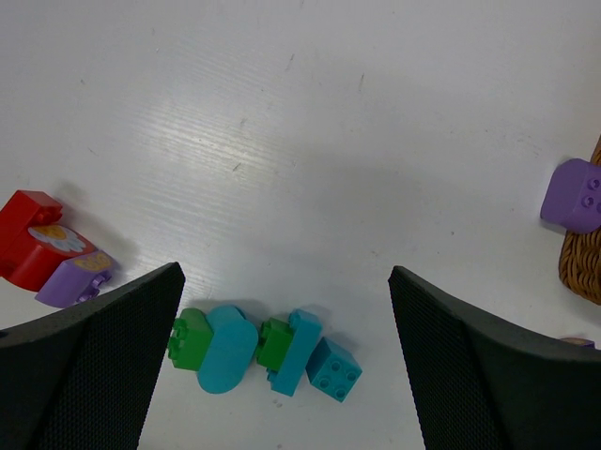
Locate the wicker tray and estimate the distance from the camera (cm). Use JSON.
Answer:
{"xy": [582, 267], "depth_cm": 32.9}

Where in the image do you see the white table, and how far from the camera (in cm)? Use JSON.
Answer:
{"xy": [310, 131], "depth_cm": 32.0}

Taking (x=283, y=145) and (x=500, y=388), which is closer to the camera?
(x=500, y=388)

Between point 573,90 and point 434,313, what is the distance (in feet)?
1.200

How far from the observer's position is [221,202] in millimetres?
315

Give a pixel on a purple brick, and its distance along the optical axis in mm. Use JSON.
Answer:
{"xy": [75, 278], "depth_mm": 250}

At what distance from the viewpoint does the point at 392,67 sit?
0.326 metres

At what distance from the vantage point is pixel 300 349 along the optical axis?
29.7cm

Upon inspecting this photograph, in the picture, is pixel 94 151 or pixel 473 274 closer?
pixel 94 151

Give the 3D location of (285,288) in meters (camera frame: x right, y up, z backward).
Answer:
(-0.012, -0.054, -0.325)

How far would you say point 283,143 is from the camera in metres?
0.318

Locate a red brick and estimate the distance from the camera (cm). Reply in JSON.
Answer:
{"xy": [28, 239], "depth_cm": 24.4}

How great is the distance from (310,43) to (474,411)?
12.26 inches

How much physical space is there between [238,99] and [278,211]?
0.332 feet

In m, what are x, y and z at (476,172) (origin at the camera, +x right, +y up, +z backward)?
(0.165, 0.052, -0.340)

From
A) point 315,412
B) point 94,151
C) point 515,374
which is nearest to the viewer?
point 515,374

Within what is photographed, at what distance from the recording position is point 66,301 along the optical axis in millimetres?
251

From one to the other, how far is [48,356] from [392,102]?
319 mm

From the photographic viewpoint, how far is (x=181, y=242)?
1.026 feet

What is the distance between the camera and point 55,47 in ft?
0.964

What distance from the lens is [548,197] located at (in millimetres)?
344
